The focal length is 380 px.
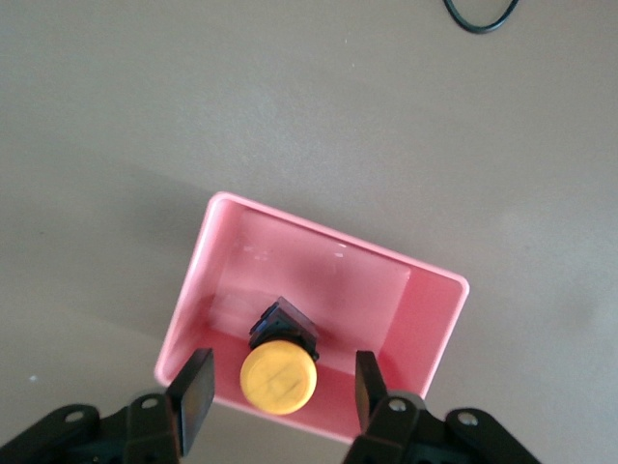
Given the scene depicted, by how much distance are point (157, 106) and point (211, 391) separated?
188 mm

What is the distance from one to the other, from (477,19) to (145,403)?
0.953 feet

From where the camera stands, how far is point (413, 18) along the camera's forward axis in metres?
0.249

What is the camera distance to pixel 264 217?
0.841 ft

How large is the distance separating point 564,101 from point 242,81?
0.733 ft

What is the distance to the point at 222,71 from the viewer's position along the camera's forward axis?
249 millimetres

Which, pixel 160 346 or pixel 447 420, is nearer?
pixel 447 420

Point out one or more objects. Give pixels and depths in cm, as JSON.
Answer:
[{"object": "button", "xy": [278, 377], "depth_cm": 18.9}]

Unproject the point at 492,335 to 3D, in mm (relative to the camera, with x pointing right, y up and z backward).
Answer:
(135, -76, -275)

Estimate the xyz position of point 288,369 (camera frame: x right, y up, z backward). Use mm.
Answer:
(-12, -69, -189)

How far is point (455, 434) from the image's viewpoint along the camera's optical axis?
101 mm

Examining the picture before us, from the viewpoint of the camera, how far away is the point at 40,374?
0.871 feet

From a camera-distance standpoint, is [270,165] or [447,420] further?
[270,165]

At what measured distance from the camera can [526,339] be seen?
0.908 ft

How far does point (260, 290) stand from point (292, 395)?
0.088 m

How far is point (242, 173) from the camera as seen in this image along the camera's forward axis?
25.6cm

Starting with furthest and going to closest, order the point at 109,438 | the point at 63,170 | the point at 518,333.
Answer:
the point at 518,333, the point at 63,170, the point at 109,438

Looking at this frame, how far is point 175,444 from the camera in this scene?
0.088 metres
